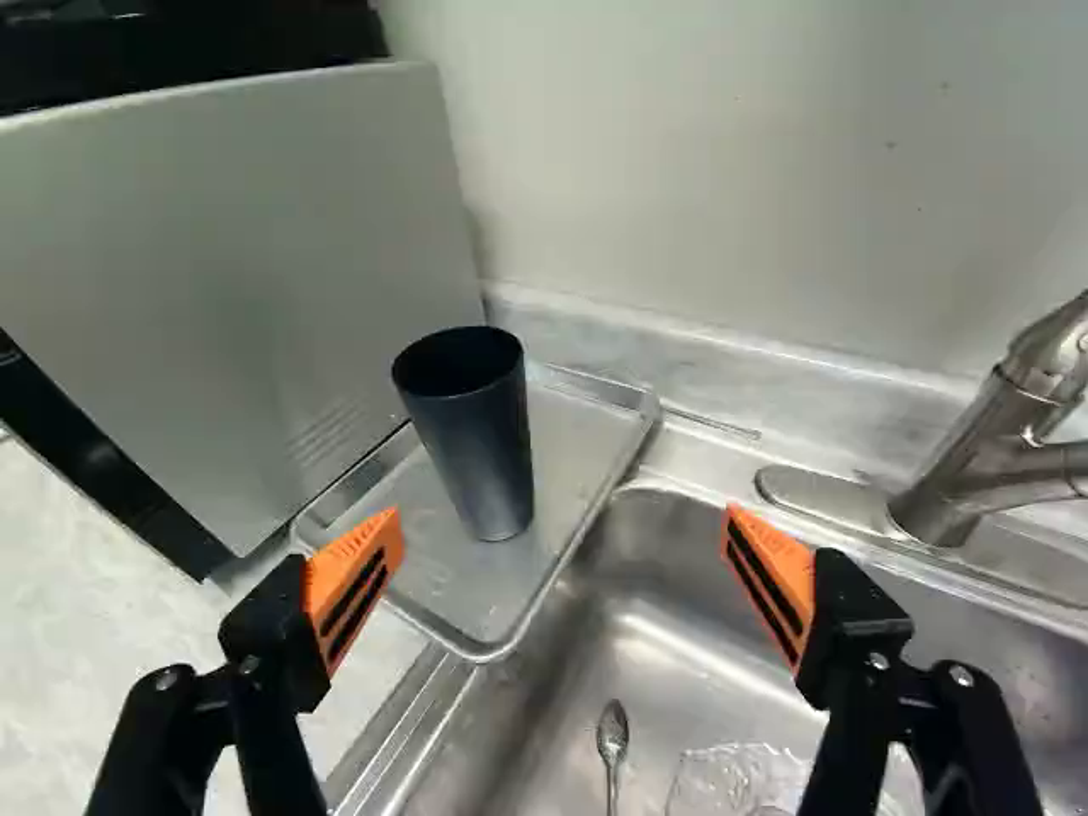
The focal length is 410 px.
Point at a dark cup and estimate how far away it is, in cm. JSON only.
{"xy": [459, 378], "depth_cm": 32.3}
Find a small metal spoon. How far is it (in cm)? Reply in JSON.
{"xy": [614, 735], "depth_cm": 42.3}
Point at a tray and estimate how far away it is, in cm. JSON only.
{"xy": [473, 594], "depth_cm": 32.5}
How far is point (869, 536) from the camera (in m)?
0.343
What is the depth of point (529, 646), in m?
0.352
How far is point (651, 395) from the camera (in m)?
0.462
